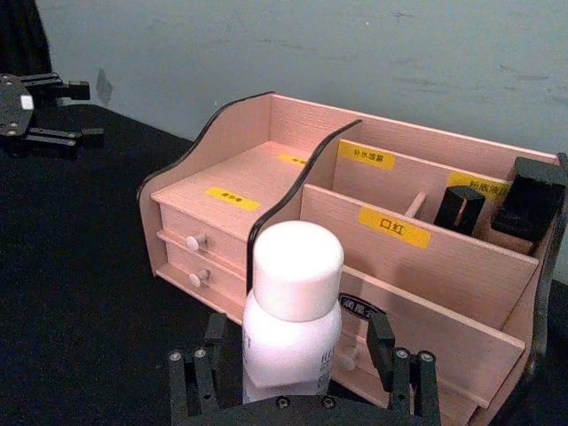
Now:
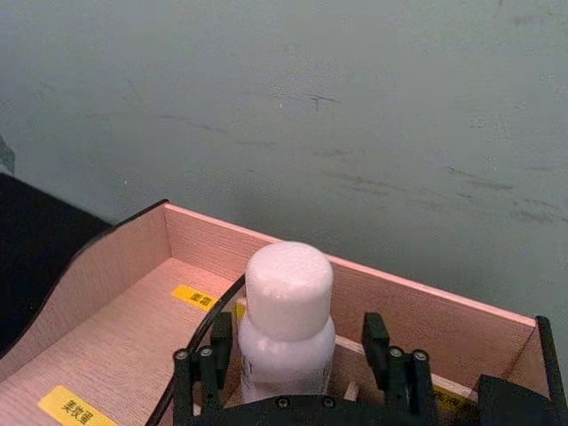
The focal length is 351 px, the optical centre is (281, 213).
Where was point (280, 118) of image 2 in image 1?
[365, 34]
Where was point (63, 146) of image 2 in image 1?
[161, 75]
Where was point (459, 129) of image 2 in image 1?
[510, 32]
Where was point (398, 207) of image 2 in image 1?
[454, 102]
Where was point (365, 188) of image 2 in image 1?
[428, 89]
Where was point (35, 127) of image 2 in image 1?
[138, 59]
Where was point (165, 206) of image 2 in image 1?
[273, 95]
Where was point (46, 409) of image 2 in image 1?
[211, 194]
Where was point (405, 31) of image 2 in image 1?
out of view
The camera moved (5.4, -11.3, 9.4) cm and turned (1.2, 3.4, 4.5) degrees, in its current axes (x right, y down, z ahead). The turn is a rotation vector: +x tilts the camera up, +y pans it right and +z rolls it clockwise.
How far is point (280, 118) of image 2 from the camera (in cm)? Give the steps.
In image 1: (365, 34)
Lens distortion: small
Corrected for the turn = (365, 34) rotated by (-1.2, -3.4, -4.5) degrees = (329, 40)
Parallax in y = 40 - 118 = -78 px
Pixels from centre = 40 - 213 = -173 px
Depth = (focal length * move down - pixels from centre * move ahead) / parallax = (351 * (-11.3) - (-173) * 9.4) / (-78) = (-3966.3 - (-1626.2)) / (-78) = -2340.1 / (-78) = 30.0 cm
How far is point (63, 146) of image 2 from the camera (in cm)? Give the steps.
In image 1: (161, 75)
Lens distortion: small
Corrected for the turn = (161, 75) rotated by (-1.2, -3.4, -4.5) degrees = (128, 91)
Parallax in x = 128 - 63 = 65 px
Pixels from centre = 128 - 281 = -153 px
Depth = (focal length * move right - pixels from centre * move ahead) / parallax = (351 * 5.4 - (-153) * 9.4) / 65 = (1895.4 - (-1438.2)) / 65 = 3333.6 / 65 = 51.3 cm
